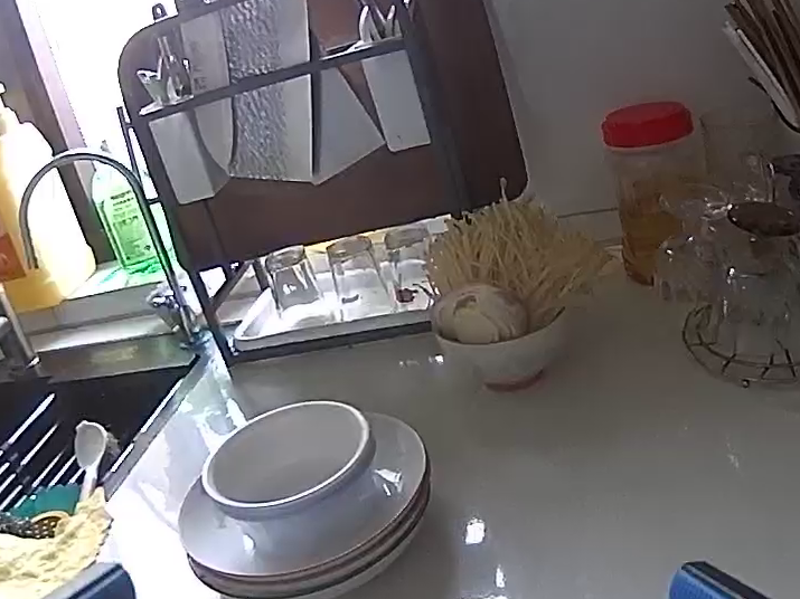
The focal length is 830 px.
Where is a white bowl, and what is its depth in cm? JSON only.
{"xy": [293, 454], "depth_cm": 59.7}
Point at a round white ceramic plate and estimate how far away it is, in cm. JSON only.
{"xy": [225, 545], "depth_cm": 53.0}
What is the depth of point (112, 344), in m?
1.048
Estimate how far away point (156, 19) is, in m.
0.722
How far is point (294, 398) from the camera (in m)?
0.792
